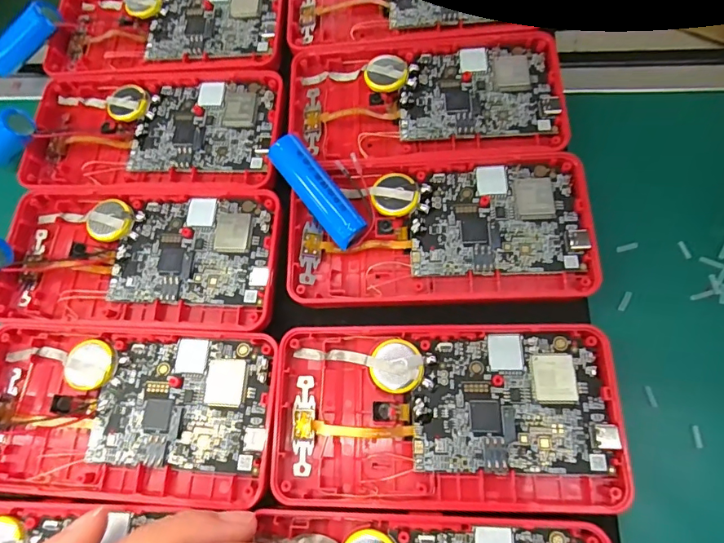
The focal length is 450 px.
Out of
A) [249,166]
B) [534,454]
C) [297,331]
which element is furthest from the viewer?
[249,166]

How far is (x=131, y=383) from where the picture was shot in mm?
180

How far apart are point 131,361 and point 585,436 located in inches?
6.81

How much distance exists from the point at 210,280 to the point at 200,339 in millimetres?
25

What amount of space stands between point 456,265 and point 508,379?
0.047 metres

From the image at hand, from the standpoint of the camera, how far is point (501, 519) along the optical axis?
0.150m

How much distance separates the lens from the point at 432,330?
0.569 feet

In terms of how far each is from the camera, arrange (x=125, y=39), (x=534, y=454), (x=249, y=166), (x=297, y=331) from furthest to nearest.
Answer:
(x=125, y=39)
(x=249, y=166)
(x=297, y=331)
(x=534, y=454)

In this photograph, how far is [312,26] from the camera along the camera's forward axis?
229 millimetres

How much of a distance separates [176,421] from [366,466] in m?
0.074

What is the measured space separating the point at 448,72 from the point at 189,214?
0.135 metres

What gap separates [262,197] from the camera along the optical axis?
197 millimetres

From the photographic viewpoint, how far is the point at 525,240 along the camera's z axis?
0.183 meters

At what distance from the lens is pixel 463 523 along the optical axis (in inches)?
5.94

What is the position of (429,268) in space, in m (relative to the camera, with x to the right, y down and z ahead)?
(0.027, -0.001, 0.183)

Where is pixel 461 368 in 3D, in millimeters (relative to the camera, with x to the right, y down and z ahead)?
(37, 36, 169)

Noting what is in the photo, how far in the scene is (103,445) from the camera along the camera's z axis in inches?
6.78

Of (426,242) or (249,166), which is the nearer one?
(426,242)

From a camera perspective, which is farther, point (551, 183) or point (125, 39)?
point (125, 39)

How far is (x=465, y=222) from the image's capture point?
0.187m

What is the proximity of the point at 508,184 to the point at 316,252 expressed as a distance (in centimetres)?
8.6

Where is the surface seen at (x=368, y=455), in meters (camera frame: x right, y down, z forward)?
(0.002, 0.067, 0.166)

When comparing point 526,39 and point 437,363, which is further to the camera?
point 526,39
